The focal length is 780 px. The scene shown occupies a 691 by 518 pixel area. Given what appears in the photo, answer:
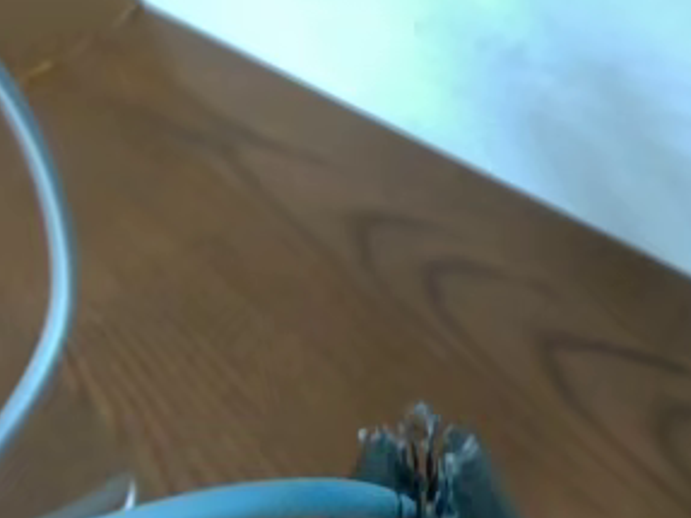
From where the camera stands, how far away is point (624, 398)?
49.9cm

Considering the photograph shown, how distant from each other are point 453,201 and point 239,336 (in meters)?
0.21

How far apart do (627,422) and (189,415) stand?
0.31 m

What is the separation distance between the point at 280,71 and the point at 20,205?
0.974 feet

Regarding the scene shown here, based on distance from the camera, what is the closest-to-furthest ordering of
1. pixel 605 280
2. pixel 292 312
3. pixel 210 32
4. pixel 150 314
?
pixel 605 280
pixel 292 312
pixel 150 314
pixel 210 32

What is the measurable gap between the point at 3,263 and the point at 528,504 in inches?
21.21

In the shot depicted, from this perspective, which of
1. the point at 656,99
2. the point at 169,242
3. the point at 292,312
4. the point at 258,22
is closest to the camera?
the point at 656,99

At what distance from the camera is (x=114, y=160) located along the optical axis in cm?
81.7

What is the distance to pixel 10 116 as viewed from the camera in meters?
0.89

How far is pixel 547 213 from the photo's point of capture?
61.3 cm

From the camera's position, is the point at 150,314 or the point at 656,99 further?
the point at 150,314

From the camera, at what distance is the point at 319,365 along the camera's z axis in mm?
585

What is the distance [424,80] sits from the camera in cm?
62.9

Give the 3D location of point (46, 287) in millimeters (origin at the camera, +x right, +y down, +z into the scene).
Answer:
(-265, 25, 723)

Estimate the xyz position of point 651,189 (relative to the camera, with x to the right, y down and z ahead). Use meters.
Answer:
(0.206, -0.047, 0.510)

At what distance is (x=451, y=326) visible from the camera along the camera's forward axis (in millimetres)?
573

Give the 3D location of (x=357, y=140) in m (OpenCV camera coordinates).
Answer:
(0.013, -0.111, 0.729)

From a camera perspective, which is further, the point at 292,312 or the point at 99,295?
the point at 99,295

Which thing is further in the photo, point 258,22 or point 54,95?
point 54,95

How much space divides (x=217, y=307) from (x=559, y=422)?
291 millimetres

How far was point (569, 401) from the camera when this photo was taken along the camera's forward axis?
0.51 m

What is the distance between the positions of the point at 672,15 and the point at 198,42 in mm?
635

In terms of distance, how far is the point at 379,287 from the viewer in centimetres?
61.4
